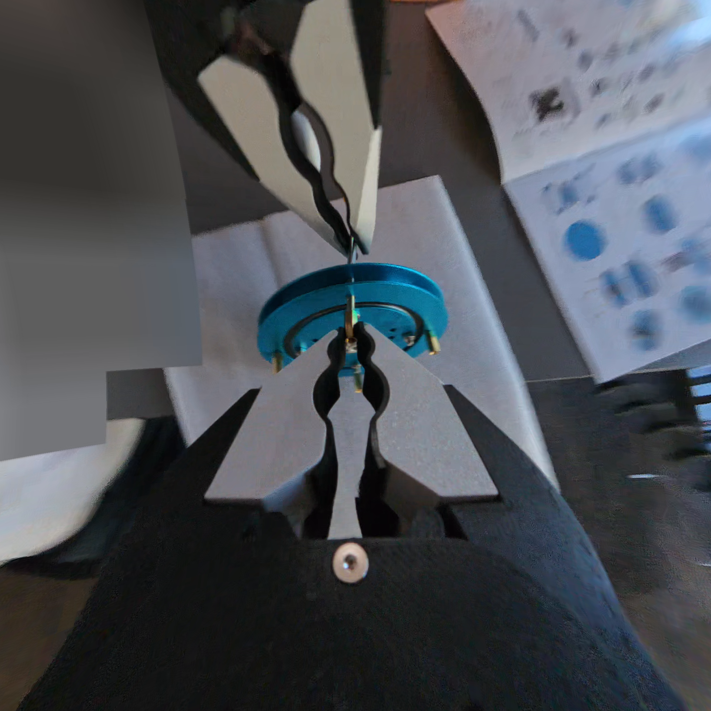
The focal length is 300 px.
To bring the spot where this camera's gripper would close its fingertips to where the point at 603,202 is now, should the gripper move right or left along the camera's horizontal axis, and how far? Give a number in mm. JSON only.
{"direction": "right", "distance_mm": 245}

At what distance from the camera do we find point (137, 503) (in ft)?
1.150

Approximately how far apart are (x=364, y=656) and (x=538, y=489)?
0.157 feet

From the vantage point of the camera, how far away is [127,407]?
0.780 feet

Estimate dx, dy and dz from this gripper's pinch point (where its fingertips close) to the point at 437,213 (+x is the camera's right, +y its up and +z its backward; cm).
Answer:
(7.9, 12.0, -12.7)

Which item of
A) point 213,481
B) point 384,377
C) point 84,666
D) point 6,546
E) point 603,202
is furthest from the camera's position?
point 603,202

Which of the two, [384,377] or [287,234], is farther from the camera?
[287,234]

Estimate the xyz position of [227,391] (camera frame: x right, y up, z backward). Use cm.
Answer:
(-10.4, -3.0, -24.3)

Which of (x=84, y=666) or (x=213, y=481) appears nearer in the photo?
(x=84, y=666)

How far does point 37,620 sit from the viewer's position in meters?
0.820

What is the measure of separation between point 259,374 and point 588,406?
1166mm

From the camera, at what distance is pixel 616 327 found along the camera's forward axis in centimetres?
27.8

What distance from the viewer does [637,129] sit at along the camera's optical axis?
0.305m

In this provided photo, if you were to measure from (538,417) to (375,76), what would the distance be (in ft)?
3.662

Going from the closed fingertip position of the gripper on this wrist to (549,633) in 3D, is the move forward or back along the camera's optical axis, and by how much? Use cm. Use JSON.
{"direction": "back", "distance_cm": 11.0}

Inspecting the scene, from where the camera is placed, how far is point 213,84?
119 millimetres

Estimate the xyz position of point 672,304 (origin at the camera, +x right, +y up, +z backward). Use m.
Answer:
(0.300, 0.049, -0.282)

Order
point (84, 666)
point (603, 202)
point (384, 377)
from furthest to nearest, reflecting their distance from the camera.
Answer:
point (603, 202), point (384, 377), point (84, 666)

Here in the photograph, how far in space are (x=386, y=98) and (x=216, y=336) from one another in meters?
0.282

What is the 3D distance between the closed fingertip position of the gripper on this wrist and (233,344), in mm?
137

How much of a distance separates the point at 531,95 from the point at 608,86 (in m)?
0.082

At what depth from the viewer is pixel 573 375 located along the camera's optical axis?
27.2 cm

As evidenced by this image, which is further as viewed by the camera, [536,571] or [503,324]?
[503,324]

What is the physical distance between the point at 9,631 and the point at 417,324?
4.588ft

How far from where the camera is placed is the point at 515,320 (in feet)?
0.900

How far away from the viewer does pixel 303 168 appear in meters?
0.143

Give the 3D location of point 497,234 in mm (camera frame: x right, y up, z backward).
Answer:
(135, 115, -284)
